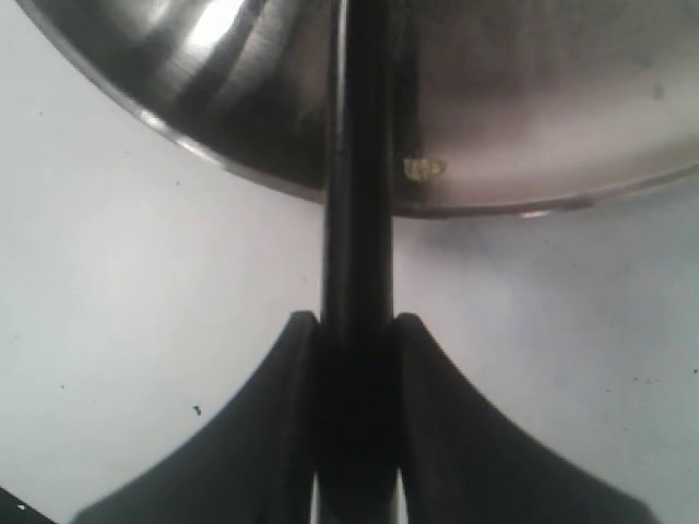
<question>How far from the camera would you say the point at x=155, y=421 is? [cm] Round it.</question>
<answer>roughly 18cm</answer>
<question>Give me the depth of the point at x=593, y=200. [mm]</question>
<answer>roughly 129mm</answer>
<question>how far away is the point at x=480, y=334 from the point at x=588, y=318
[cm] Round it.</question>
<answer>roughly 3cm</answer>
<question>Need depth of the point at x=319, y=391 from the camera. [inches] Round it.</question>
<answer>roughly 4in</answer>
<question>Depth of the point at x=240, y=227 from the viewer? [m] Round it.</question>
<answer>roughly 0.15m</answer>
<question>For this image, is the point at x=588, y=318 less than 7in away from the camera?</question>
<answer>yes</answer>
